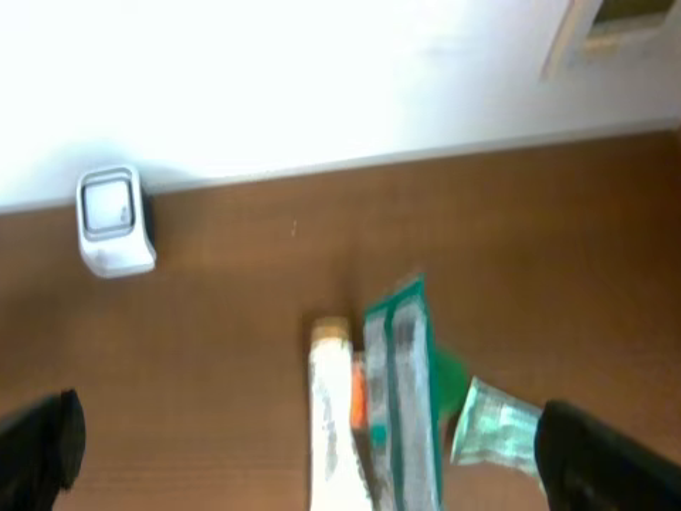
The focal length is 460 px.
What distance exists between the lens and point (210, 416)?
1.756ft

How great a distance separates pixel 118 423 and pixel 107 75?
416 mm

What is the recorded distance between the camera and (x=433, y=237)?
0.65 meters

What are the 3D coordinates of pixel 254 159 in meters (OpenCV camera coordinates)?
(-0.128, -0.142, 0.675)

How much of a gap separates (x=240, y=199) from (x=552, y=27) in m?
0.45

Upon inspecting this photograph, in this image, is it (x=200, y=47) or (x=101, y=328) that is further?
(x=101, y=328)

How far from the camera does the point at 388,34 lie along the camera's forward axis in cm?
52.1

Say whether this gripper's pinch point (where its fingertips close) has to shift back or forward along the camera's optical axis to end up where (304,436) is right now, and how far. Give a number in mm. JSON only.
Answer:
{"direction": "forward", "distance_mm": 428}

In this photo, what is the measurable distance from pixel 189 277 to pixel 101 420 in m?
0.21

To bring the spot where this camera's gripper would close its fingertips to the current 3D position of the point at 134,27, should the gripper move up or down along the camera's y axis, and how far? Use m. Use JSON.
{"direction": "up", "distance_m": 0.278}

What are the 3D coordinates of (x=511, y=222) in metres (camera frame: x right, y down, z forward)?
(0.233, -0.046, 0.655)

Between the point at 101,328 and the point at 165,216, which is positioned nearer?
the point at 101,328

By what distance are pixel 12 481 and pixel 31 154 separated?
0.68 m

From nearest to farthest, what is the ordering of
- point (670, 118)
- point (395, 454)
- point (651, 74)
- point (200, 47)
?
point (395, 454) → point (200, 47) → point (651, 74) → point (670, 118)

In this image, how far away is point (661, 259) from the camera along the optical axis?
620mm

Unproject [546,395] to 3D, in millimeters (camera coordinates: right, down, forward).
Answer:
(231, 158, 541)

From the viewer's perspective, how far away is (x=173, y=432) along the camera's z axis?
52.8cm

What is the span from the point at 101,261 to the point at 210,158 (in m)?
0.21

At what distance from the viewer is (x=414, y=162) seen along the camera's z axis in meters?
0.71

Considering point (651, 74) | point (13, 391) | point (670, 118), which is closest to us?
point (13, 391)

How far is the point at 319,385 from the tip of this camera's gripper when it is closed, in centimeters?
42.9

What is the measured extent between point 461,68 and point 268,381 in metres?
0.45

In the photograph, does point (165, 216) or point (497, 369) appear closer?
point (497, 369)

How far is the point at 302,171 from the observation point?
709 mm

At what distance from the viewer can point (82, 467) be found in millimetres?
509

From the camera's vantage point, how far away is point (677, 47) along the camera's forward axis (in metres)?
0.59

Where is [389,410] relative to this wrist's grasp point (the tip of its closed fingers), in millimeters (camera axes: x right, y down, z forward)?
(56, 117, 360)
